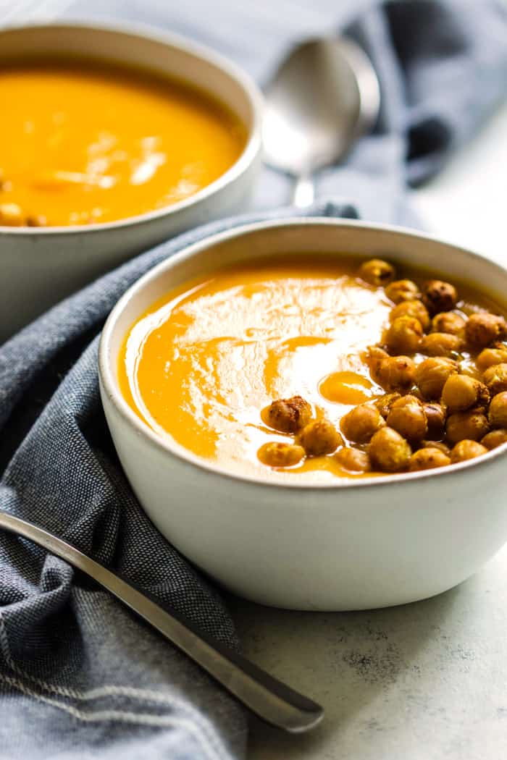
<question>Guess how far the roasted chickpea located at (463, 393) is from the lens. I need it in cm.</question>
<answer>37.7</answer>
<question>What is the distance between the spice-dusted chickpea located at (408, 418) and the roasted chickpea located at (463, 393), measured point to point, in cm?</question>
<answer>1.6</answer>
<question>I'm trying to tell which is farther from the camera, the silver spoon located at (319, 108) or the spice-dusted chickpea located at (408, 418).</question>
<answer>silver spoon</answer>
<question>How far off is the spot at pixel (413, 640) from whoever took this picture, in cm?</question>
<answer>37.4</answer>
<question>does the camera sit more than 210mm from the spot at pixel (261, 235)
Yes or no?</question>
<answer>yes</answer>
